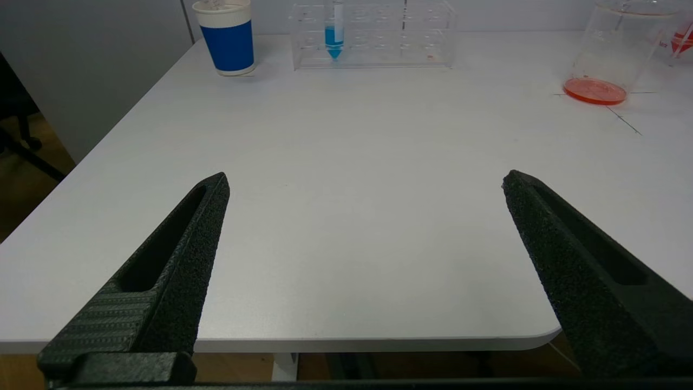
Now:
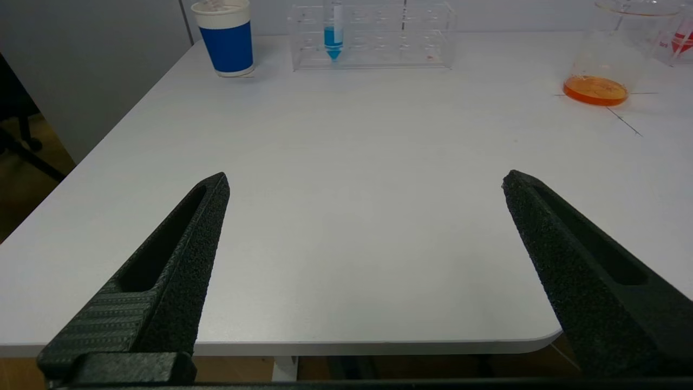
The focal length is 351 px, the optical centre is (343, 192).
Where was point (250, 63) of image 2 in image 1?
[251, 62]
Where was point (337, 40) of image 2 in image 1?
[337, 39]
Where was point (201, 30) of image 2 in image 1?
[202, 29]
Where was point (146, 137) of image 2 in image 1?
[147, 135]
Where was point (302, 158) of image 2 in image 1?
[303, 157]
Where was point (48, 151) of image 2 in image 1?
[48, 150]
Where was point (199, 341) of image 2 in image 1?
[201, 339]
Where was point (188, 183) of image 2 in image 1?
[189, 184]
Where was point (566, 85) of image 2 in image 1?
[565, 87]
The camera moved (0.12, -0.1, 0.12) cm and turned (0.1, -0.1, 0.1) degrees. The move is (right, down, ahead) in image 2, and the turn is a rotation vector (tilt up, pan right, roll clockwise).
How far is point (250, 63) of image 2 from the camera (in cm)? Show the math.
Match in image 1: (251, 62)
Lens distortion: small
Corrected for the turn = (251, 62) rotated by (-0.1, 0.1, -0.1) degrees = (251, 63)
Disparity in x = 251 − 250 = 1 px, too small to triangulate
Depth ≈ 53.0 cm
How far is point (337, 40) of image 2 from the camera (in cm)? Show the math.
Match in image 1: (337, 39)
Lens distortion: small
Corrected for the turn = (337, 39) rotated by (-0.1, 0.1, -0.1) degrees = (337, 40)
Disparity in x = 337 − 337 = 0 px, too small to triangulate
Depth ≈ 52.6 cm
